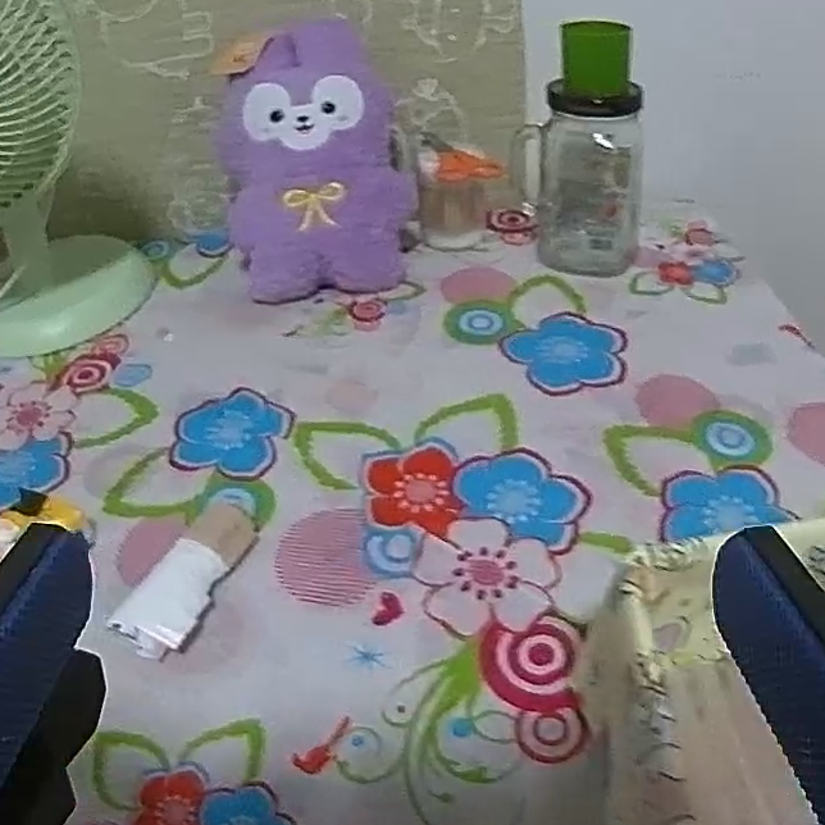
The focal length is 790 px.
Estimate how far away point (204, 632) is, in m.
0.339
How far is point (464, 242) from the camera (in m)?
0.649
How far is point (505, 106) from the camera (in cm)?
67.8
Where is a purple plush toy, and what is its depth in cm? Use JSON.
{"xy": [317, 213], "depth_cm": 56.8}
